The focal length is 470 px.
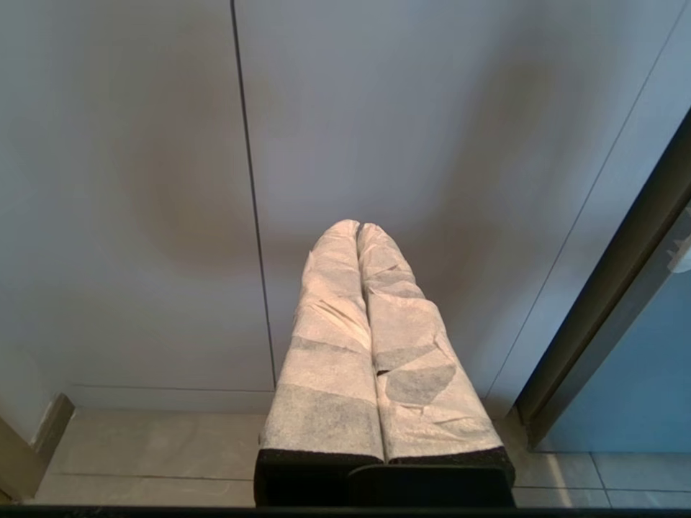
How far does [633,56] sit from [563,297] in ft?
1.343

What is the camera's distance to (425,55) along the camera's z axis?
0.525 meters

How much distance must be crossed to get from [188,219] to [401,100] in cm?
33.8

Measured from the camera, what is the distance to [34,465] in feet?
3.040

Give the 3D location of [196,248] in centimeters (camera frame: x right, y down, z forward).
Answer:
(-23.3, -1.7, 71.4)

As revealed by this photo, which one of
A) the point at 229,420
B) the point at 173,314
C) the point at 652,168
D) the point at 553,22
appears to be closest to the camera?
the point at 553,22

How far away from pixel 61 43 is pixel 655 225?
2.579ft

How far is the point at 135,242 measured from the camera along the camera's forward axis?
696mm

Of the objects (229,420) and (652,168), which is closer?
(652,168)

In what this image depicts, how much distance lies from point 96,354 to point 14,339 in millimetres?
148

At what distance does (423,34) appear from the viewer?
510 millimetres

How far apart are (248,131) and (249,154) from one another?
3.3cm

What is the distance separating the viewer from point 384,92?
1.812ft

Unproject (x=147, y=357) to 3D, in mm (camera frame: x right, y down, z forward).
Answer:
(-402, 198, 922)

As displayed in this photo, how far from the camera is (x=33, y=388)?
921 millimetres

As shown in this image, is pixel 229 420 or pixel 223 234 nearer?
pixel 223 234

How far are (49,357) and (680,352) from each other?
114.1 cm

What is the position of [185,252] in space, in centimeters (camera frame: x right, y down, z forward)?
(-25.2, -1.1, 71.7)

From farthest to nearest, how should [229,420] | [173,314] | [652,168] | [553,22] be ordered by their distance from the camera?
[229,420], [173,314], [652,168], [553,22]

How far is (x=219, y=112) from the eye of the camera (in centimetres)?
55.7

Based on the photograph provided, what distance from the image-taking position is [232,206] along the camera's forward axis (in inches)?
25.95

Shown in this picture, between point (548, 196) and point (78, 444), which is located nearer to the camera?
point (548, 196)

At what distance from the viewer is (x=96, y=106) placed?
0.541 metres
